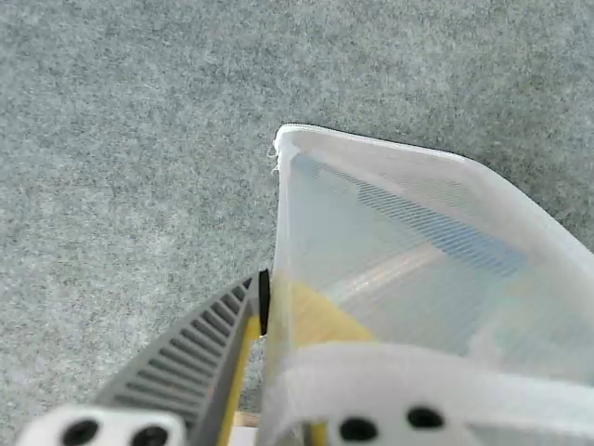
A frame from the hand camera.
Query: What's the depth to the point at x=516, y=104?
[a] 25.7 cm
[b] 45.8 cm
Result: [a] 25.7 cm
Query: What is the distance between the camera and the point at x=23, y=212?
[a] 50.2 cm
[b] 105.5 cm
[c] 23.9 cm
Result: [c] 23.9 cm
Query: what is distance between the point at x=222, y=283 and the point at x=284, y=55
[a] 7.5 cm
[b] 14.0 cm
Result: [b] 14.0 cm
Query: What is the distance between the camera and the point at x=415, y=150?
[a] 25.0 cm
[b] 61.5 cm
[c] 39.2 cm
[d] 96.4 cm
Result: [a] 25.0 cm
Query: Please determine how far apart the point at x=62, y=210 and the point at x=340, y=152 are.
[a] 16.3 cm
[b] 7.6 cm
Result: [a] 16.3 cm
